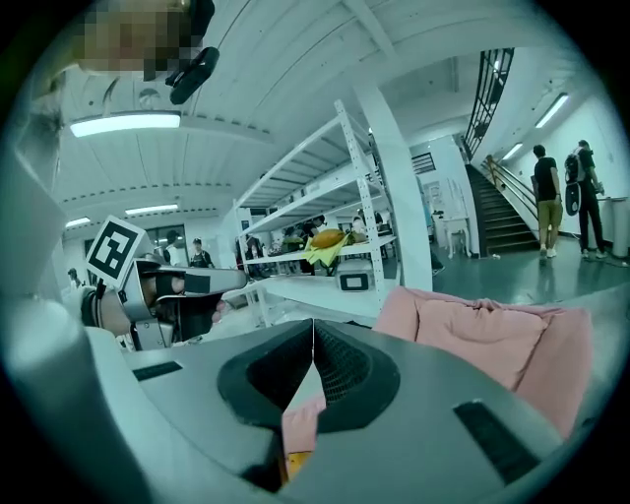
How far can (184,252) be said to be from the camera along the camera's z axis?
349.4 cm

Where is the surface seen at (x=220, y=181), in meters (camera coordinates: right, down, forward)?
(-2.087, -1.477, 2.769)

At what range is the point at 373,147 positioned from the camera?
3.693 feet

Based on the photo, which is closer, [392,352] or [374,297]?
[392,352]

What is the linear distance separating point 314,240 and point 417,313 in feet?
2.364

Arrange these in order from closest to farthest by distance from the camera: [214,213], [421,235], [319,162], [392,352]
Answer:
[392,352] → [421,235] → [319,162] → [214,213]

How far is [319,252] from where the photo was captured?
1023mm

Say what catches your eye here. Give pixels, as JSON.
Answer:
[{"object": "staircase", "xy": [497, 211]}]

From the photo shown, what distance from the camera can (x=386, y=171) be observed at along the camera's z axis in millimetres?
1033

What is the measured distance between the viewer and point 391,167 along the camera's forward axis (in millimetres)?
1007

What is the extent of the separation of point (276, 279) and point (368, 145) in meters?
1.999

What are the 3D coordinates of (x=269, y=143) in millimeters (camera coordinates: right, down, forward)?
(-683, -1561, 1874)

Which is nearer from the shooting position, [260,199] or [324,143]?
[324,143]

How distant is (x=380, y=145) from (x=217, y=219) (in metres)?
4.610

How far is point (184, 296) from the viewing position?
0.440 ft

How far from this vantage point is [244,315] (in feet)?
7.965

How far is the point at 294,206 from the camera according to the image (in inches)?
44.43

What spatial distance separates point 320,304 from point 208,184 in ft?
11.195
